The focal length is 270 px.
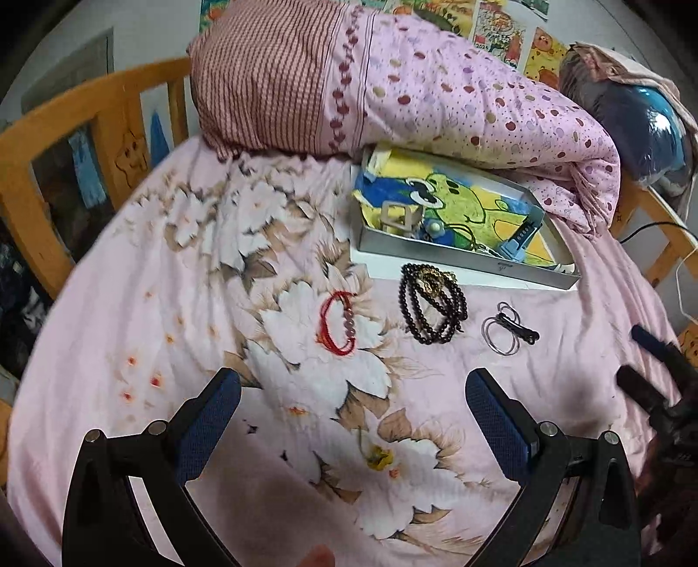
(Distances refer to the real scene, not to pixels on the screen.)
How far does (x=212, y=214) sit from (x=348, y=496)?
310 mm

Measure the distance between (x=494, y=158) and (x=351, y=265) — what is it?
13.70 inches

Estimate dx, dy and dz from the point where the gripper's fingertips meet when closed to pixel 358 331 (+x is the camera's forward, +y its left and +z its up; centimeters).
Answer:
(10.3, -0.8, 0.2)

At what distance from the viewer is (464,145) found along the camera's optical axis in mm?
371

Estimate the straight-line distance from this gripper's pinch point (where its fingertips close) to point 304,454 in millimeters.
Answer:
87

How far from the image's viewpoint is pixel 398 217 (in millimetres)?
297

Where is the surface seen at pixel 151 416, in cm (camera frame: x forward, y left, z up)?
(14.7, 15.2, -9.3)

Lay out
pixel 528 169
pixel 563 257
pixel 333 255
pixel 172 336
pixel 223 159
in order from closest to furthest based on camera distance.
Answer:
1. pixel 172 336
2. pixel 333 255
3. pixel 563 257
4. pixel 223 159
5. pixel 528 169

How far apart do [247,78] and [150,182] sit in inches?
8.41

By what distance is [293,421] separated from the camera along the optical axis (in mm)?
169

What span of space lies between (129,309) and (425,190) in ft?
1.43

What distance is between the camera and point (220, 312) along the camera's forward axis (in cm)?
21.1

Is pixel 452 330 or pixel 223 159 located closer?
pixel 452 330

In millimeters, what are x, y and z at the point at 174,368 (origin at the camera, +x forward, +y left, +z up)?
(169, 136, -57)

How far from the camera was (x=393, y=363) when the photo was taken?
21.7 cm

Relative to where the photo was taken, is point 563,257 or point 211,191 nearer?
point 211,191

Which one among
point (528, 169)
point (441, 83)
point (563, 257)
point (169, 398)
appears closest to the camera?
point (169, 398)

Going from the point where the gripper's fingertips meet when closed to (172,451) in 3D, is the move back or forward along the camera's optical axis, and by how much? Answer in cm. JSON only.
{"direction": "back", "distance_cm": 7.6}

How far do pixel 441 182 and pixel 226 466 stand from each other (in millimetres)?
496

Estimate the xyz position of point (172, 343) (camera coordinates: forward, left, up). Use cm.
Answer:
(18.2, 14.6, -4.0)

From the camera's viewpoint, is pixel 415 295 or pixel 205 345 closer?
pixel 205 345

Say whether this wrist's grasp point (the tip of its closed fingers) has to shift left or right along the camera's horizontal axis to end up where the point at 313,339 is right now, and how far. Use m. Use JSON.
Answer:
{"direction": "left", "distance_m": 0.031}

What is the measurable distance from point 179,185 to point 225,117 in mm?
141

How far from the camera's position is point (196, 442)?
6.5 cm

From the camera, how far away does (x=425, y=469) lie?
147 mm

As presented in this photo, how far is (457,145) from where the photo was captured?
375 mm

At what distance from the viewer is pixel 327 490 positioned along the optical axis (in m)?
0.14
